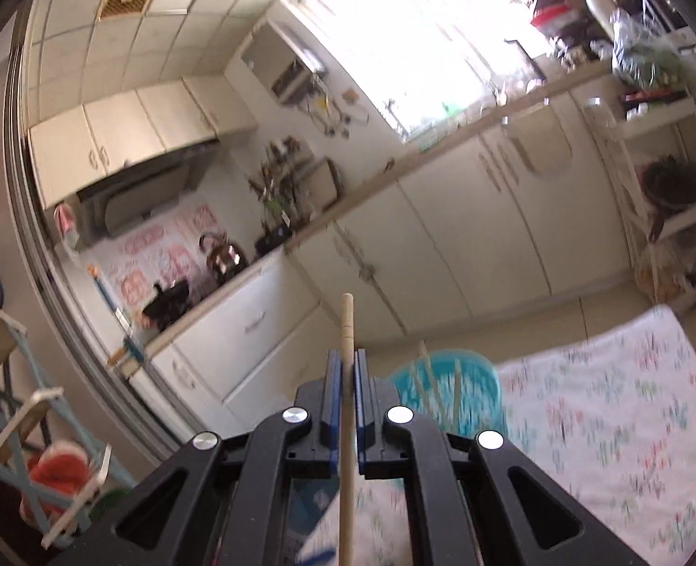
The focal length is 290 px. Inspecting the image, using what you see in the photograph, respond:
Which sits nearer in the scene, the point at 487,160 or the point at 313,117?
the point at 487,160

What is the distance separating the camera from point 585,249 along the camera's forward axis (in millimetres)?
758

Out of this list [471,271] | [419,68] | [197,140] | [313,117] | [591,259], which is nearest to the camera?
[591,259]

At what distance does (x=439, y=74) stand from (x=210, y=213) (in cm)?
169.9

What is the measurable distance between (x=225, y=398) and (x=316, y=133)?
1.57 m

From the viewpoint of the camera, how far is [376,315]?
4.752 ft

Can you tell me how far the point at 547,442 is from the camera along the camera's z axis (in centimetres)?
23.1

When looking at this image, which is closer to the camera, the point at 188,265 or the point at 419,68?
the point at 419,68

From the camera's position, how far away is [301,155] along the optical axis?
5.620 ft

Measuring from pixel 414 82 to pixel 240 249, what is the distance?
1364 mm

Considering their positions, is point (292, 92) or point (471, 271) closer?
point (471, 271)

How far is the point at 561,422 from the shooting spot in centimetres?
23.8

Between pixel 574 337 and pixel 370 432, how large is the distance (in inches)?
41.15

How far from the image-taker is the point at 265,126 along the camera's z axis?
177.3 cm

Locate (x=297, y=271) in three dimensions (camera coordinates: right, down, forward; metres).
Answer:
(-0.274, -0.060, 1.547)

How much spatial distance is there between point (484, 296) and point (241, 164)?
191.8 centimetres

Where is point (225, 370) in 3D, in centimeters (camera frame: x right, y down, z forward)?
(-52.5, 37.2, 111.2)

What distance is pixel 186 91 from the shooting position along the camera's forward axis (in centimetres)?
144.0

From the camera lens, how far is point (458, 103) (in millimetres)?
1202

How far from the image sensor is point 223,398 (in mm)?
1061

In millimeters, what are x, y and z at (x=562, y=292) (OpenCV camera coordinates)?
(830, 33, 887)

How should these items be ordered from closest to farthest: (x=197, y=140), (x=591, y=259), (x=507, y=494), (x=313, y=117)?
1. (x=507, y=494)
2. (x=591, y=259)
3. (x=197, y=140)
4. (x=313, y=117)

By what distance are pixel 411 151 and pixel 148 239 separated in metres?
1.65
